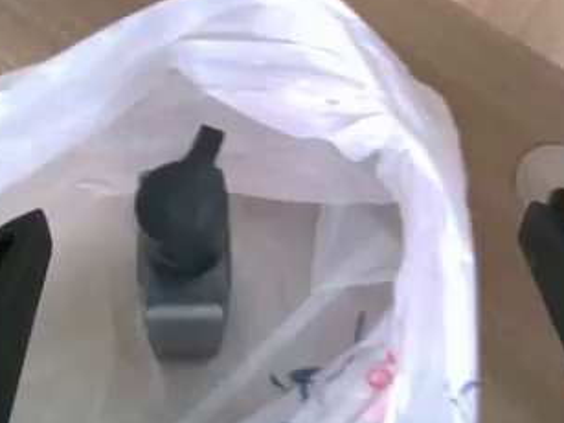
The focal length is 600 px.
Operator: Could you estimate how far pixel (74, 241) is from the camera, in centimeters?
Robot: About 29.6 cm
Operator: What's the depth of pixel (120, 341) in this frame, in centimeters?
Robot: About 28.2 cm
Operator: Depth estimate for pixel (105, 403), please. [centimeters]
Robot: About 26.9 cm
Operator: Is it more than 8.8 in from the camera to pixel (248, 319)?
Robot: Yep
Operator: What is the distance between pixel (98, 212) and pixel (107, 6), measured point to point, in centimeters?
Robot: About 11.6 cm
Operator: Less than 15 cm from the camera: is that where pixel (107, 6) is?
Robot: Nope
